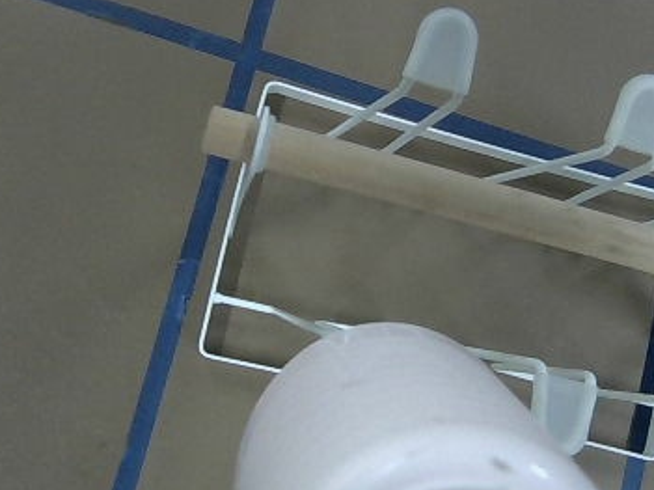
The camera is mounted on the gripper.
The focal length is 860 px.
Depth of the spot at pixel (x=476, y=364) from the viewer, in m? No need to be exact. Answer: Roughly 0.17 m.
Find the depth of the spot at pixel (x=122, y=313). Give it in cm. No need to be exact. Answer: Roughly 40 cm from the viewpoint.
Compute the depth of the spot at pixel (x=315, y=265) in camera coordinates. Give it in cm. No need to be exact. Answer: Depth: 41 cm.
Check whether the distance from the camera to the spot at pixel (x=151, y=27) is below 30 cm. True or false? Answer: false
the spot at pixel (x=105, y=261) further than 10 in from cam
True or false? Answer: true
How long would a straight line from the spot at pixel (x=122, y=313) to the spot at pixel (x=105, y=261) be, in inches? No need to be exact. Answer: 1 in or so.
